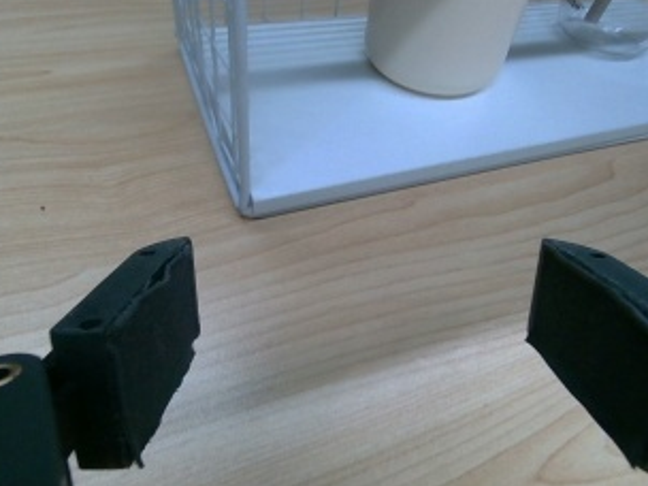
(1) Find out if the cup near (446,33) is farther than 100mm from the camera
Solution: Yes.
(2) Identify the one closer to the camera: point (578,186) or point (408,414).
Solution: Point (408,414).
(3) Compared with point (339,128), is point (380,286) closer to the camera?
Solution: Yes.
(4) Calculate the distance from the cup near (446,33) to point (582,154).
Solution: About 115mm.
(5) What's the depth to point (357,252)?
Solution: About 212mm.
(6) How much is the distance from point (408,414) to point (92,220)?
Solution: About 158mm.
